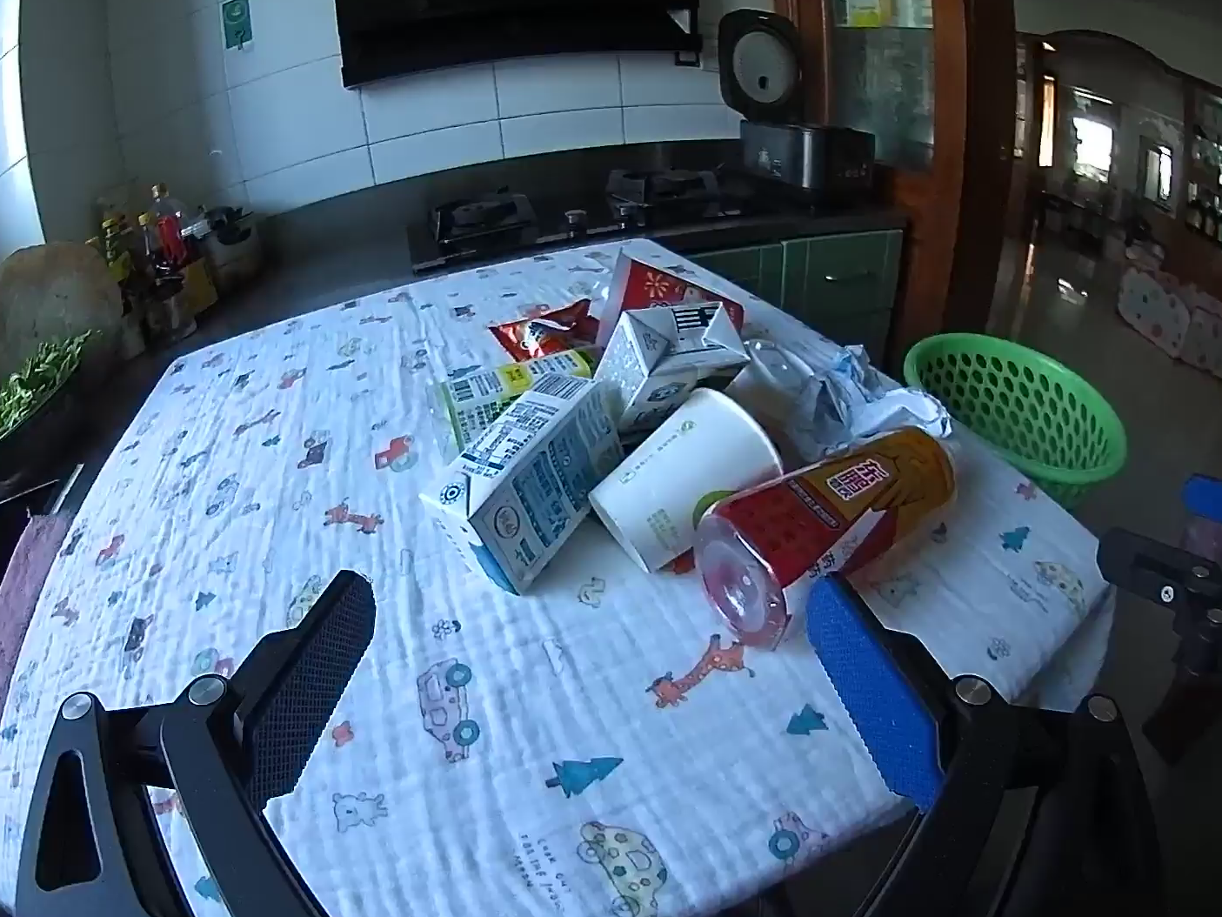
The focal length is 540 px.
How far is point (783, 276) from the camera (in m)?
1.022
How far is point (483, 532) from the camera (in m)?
0.241
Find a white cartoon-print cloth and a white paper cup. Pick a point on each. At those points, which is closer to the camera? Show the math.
White cartoon-print cloth: pixel (500, 734), depth ≈ 20.7 cm
White paper cup: pixel (687, 473), depth ≈ 25.3 cm
Comparison: 20.7 < 25.3
Closer: white cartoon-print cloth
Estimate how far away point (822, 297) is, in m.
1.088
